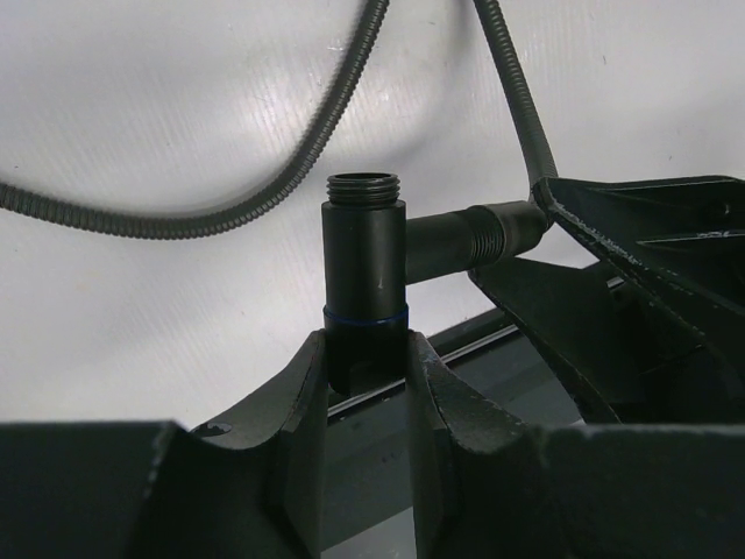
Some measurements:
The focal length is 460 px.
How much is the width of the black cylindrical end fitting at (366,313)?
2.2 centimeters.

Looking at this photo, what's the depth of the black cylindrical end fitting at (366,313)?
12.3 centimeters.

